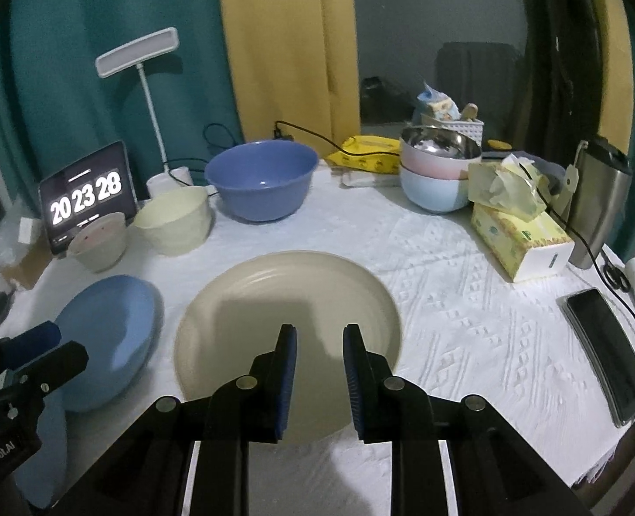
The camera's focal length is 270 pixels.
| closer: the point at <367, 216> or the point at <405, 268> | The point at <405, 268>. |
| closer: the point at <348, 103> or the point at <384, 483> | The point at <384, 483>. |
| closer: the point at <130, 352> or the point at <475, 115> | The point at <130, 352>. |
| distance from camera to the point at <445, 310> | 23.1 cm. |
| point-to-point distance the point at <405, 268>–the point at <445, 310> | 7.0 cm. |
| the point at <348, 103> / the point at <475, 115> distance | 24.3 cm. |
